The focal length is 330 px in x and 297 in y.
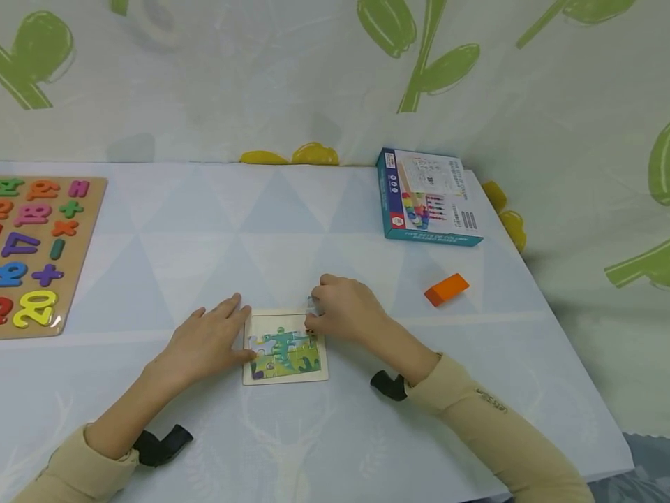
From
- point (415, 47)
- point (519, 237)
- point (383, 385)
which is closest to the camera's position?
point (383, 385)

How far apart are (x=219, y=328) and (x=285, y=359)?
11.5 centimetres

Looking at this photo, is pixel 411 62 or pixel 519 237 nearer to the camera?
pixel 411 62

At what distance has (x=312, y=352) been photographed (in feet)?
1.455

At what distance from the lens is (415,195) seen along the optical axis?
606 mm

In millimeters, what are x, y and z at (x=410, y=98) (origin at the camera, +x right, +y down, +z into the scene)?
(132, -300, 587)

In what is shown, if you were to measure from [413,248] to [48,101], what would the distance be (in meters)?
0.617

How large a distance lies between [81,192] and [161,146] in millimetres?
155

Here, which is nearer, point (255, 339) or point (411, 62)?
point (255, 339)

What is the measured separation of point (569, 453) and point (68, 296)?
702mm

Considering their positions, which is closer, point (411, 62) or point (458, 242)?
point (411, 62)

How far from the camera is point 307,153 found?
2.082 ft

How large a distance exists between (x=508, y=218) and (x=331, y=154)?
36.4 centimetres

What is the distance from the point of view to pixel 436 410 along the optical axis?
0.342 m

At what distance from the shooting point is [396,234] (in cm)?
56.9

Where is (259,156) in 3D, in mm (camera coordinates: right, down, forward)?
(-144, -200, 612)

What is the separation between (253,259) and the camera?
0.510 metres

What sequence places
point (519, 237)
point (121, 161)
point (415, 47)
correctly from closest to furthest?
point (415, 47)
point (121, 161)
point (519, 237)

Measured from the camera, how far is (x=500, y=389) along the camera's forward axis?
0.469 m

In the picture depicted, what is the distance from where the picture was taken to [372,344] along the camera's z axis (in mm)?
367

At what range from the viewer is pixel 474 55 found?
535 mm

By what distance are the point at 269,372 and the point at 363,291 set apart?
0.168 metres

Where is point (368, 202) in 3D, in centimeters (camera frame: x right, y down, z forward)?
(6.2, -10.1, 61.4)
